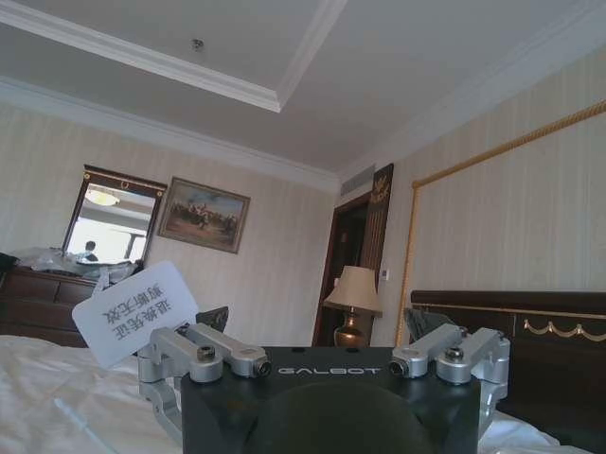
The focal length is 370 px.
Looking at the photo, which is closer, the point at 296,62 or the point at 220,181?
the point at 296,62

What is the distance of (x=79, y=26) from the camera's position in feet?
8.690

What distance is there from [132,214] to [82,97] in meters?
1.189

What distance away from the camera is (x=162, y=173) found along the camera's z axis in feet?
12.218

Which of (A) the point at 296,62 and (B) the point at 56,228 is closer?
(A) the point at 296,62

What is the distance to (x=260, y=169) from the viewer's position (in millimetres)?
4051

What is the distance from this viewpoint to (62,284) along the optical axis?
2.896 meters

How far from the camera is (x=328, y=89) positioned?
269.8 cm

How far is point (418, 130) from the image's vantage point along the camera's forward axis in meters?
2.852

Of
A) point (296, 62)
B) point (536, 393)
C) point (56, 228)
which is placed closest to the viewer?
point (536, 393)

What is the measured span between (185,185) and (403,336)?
8.349ft

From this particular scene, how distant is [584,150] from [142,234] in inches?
132.85

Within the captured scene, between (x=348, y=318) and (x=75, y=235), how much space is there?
2.545m

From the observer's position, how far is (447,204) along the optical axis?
7.706 ft

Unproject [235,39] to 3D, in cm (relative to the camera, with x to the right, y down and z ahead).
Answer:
(-42.9, -129.7, 250.6)

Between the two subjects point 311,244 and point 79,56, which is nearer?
point 79,56

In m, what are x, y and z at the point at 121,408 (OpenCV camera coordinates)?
(-0.483, 0.489, 1.005)

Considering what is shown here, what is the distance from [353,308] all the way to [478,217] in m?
1.068

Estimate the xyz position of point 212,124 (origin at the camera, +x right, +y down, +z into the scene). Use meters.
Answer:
(-0.829, -1.018, 3.575)

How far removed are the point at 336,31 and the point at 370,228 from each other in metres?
1.634

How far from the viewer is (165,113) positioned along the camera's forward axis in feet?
11.606

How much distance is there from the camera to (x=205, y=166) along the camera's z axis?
3867mm

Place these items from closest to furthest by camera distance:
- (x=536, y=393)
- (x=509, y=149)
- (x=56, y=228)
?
1. (x=536, y=393)
2. (x=509, y=149)
3. (x=56, y=228)
